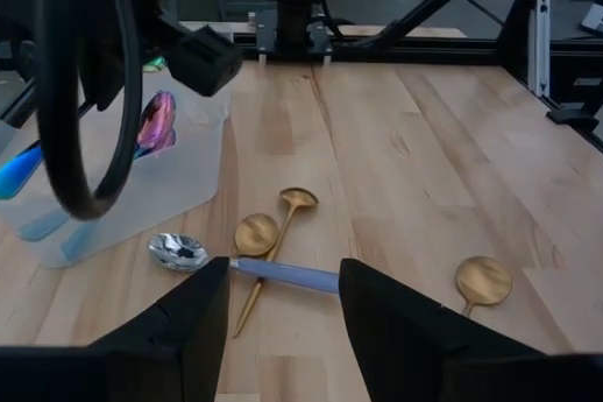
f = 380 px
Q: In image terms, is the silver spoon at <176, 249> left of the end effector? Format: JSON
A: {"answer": true}
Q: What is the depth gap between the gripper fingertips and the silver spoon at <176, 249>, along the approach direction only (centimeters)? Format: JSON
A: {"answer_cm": 18.9}
